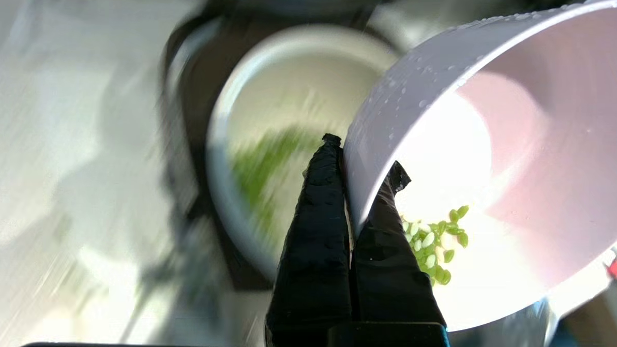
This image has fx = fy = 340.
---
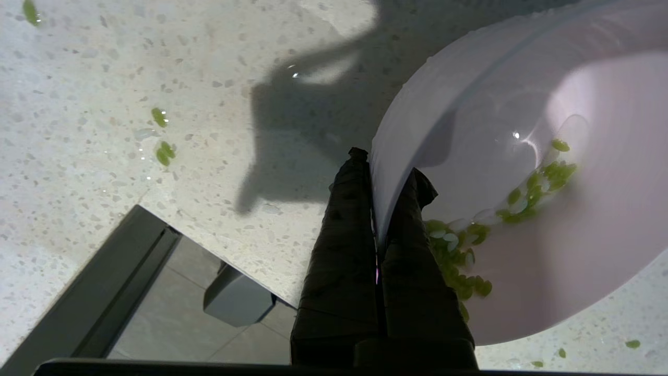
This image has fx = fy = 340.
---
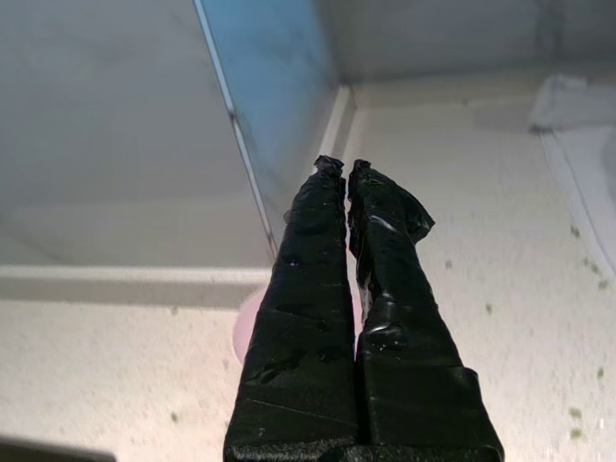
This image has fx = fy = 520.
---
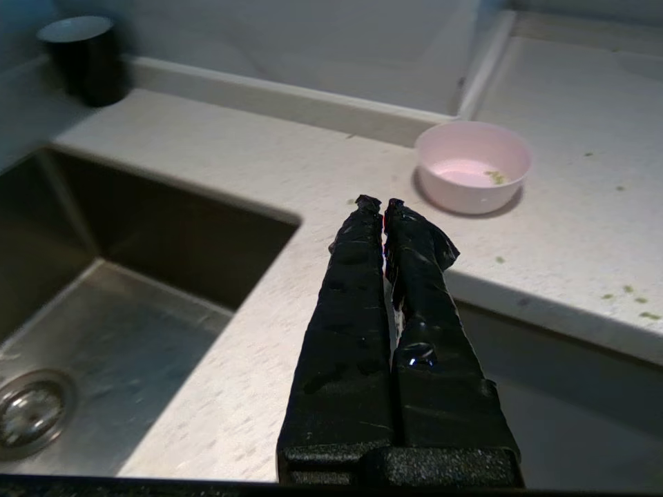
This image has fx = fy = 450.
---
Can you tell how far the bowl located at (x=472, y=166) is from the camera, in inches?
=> 20.1 inches
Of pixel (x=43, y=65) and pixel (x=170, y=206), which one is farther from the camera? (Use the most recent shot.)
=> pixel (x=43, y=65)
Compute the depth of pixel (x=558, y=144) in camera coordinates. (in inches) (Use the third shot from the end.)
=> 5.8 inches
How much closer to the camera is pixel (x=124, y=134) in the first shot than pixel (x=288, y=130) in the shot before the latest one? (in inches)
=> 6.0 inches
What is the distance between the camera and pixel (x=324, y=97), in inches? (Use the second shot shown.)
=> 5.3 inches
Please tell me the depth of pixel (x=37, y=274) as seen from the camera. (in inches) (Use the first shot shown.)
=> 12.0 inches
